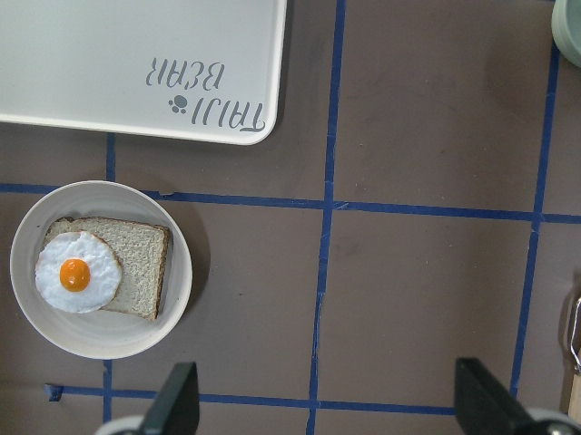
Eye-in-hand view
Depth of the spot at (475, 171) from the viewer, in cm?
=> 46.9
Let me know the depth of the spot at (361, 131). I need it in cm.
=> 46.4
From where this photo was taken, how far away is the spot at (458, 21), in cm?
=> 45.1
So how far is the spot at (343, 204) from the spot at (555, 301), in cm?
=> 27.2
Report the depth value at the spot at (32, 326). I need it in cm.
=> 49.1
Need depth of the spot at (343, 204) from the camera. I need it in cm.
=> 47.4
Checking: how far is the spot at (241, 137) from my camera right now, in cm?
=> 46.2
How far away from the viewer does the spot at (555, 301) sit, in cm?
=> 48.6
